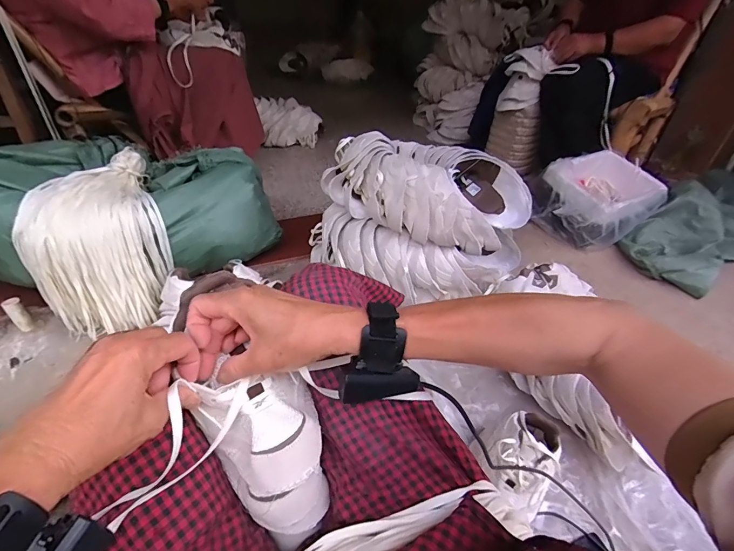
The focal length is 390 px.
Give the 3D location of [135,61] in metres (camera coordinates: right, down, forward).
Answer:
(-0.648, -0.597, 1.078)

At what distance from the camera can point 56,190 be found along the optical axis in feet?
2.503

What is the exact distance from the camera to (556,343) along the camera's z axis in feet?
0.944

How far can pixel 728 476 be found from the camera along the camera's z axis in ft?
0.642

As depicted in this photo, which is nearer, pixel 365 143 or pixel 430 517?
pixel 430 517

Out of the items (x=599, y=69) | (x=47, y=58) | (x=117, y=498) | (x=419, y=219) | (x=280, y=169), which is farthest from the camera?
(x=280, y=169)

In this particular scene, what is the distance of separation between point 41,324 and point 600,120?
168.8 cm

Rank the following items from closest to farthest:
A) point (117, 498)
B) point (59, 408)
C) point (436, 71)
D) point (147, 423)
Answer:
point (59, 408), point (147, 423), point (117, 498), point (436, 71)

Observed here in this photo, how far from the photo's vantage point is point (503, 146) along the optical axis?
1454 millimetres

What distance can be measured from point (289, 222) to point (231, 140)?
1.080 feet

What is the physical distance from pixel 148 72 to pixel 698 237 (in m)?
1.769

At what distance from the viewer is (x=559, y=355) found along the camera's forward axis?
293mm

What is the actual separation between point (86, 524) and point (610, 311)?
38.1 centimetres

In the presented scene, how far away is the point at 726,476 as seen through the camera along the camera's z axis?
7.73 inches

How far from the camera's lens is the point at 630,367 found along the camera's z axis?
268mm

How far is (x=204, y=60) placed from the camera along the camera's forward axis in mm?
1141

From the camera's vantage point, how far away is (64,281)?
77.1 centimetres

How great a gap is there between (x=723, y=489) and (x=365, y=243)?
0.687 meters

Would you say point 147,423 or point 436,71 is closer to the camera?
point 147,423

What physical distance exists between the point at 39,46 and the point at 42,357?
0.829 m

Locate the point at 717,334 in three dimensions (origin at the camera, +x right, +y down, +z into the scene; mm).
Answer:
(938, 158, 1031)

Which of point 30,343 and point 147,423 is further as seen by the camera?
point 30,343

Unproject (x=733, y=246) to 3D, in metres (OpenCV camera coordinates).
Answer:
(1.233, -0.097, 1.295)
